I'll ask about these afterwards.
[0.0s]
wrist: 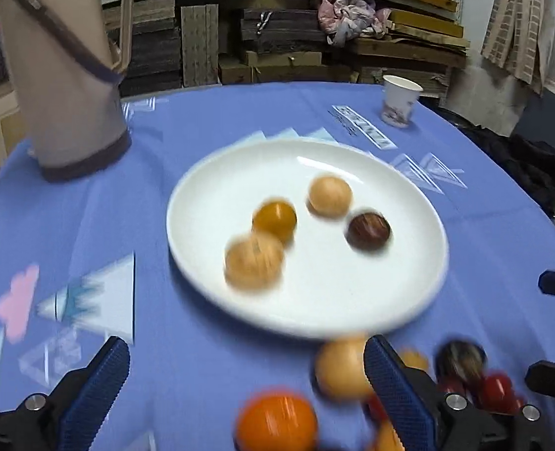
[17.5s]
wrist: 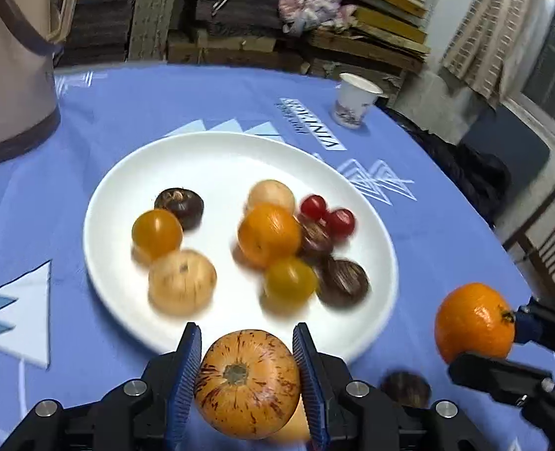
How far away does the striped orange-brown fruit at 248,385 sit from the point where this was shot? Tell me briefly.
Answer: 90 mm or so.
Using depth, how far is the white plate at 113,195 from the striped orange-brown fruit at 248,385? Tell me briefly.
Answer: Somewhere around 200 mm.
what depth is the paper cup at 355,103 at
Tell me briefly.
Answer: The camera is 477 mm from the paper cup at 355,103.
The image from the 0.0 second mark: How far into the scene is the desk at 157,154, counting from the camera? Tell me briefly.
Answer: Its depth is about 399 mm.
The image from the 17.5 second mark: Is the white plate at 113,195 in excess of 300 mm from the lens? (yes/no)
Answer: no
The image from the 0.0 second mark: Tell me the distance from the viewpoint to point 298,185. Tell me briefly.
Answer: It's about 339 mm away.
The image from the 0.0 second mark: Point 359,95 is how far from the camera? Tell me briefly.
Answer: Close to 619 mm.
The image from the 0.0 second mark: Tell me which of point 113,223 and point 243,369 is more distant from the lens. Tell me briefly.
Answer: Point 113,223 lies farther out.
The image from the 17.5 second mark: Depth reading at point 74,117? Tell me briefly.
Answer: That's 341 mm.
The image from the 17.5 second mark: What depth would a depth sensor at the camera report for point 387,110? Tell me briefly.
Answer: Maybe 1659 mm.
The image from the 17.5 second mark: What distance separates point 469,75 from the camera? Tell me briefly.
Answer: Maybe 1168 mm.
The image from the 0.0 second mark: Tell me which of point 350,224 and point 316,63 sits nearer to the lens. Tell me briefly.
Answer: Point 350,224 is in front.
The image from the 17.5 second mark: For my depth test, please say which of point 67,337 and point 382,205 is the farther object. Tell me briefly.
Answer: Point 382,205 is the farther one.
